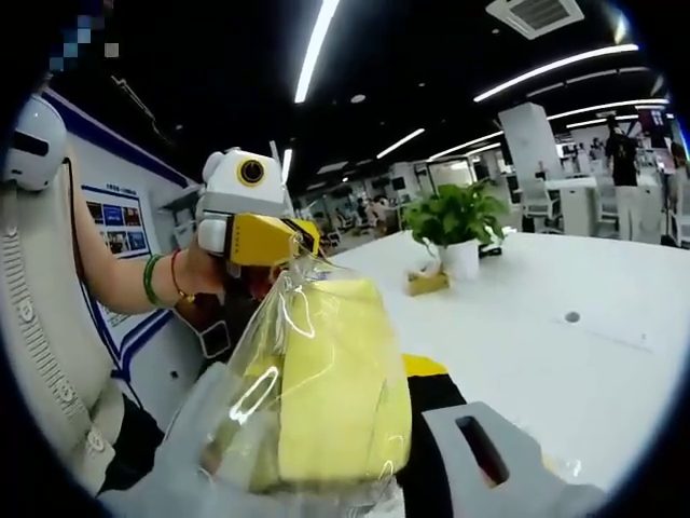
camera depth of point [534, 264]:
0.583 m
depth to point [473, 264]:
0.696 m
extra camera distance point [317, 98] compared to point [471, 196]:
2.196 m
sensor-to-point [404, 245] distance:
1.463 m
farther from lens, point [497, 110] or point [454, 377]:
point [497, 110]
